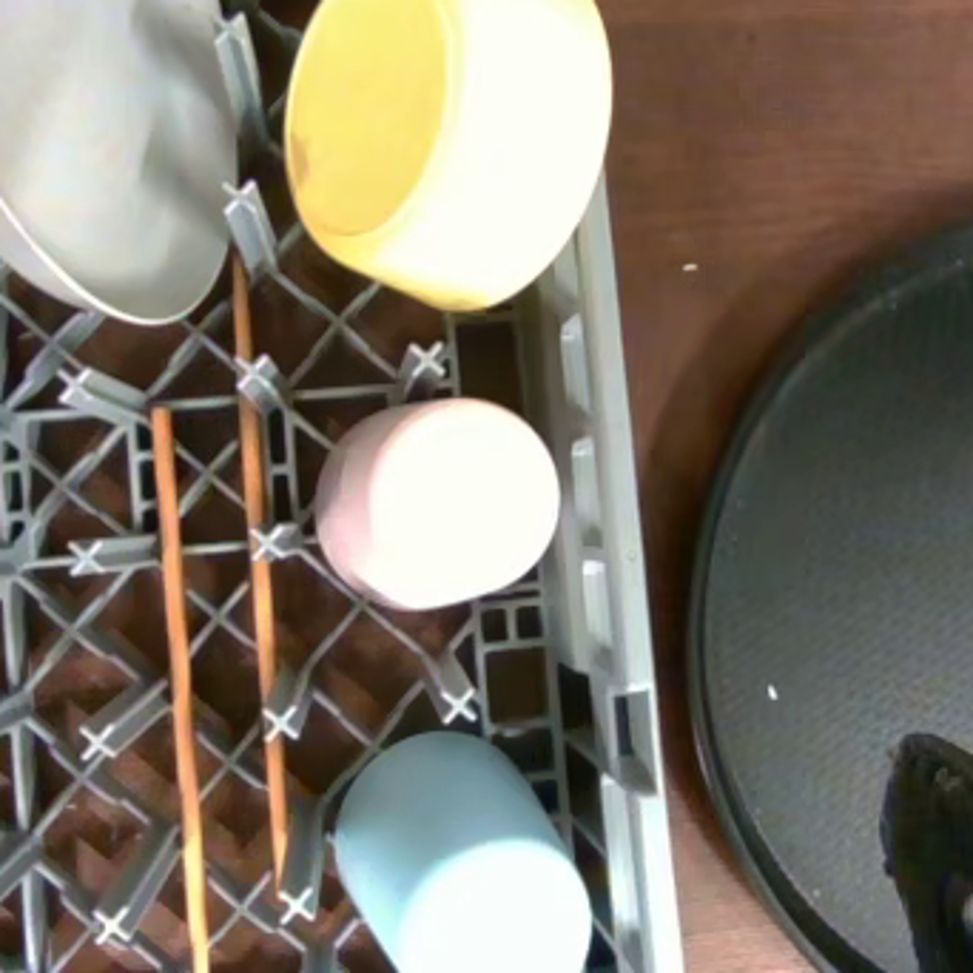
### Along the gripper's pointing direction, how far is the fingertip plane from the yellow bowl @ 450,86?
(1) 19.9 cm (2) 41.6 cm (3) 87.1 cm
(1) 19.9 cm

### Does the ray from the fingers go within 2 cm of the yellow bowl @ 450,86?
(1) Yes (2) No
(2) No

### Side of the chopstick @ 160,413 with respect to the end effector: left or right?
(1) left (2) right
(1) left

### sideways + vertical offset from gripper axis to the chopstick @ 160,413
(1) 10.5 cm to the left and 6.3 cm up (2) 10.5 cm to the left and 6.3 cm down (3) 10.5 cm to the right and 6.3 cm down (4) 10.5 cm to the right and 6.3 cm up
(2) 10.5 cm to the left and 6.3 cm down

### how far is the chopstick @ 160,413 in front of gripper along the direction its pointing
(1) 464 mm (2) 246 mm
(2) 246 mm

